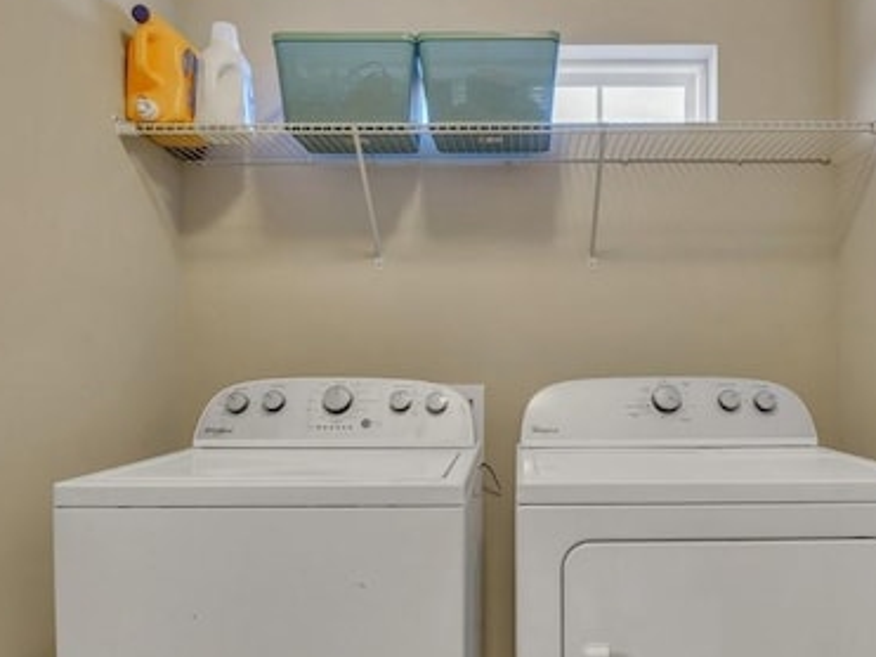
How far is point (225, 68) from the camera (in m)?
1.746
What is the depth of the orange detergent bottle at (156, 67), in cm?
165.7
